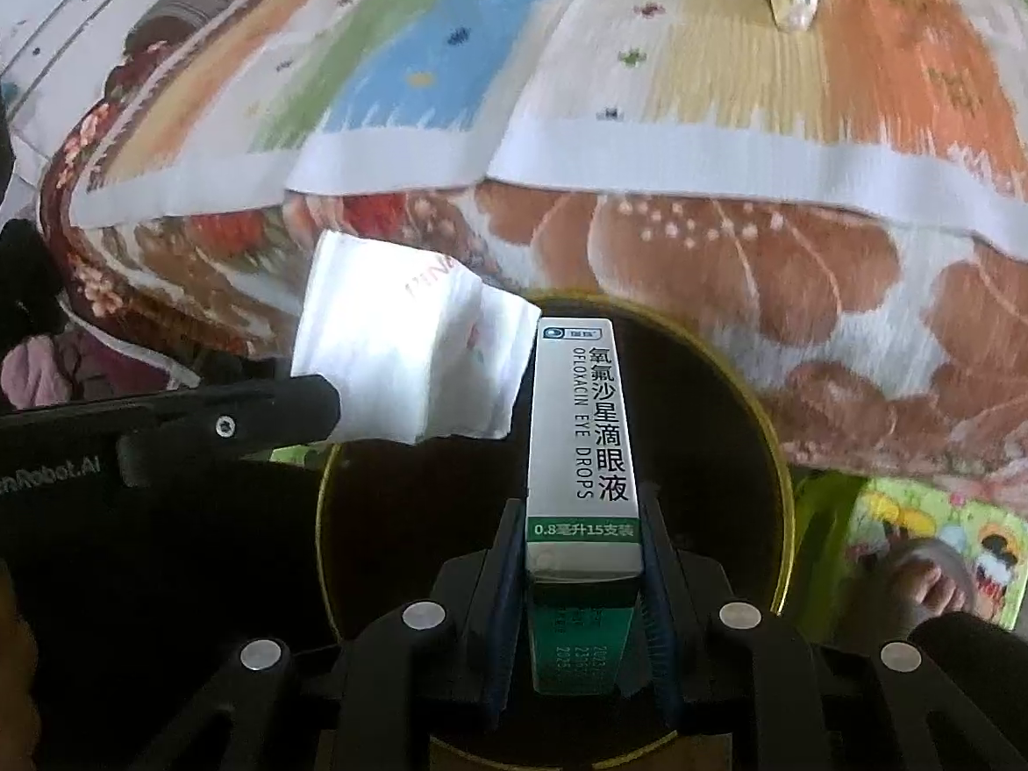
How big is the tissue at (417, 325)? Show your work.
Physical size ≈ 6.0 cm
Opposite edges: (392, 440), (434, 252)
Size in pixels = sqrt((434 - 392)^2 + (440 - 252)^2) = 193 px
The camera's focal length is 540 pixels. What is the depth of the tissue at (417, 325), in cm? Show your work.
Distance from the camera = focal length * physical size / size in pixels = 540 * 6.0 / 193 = 16.8 cm
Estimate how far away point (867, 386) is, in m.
0.256
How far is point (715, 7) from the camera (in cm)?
27.6
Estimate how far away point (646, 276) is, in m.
0.259
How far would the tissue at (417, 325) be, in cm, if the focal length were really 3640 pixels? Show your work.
Distance from the camera = focal length * physical size / size in pixels = 3640 * 6.0 / 193 = 113.2 cm
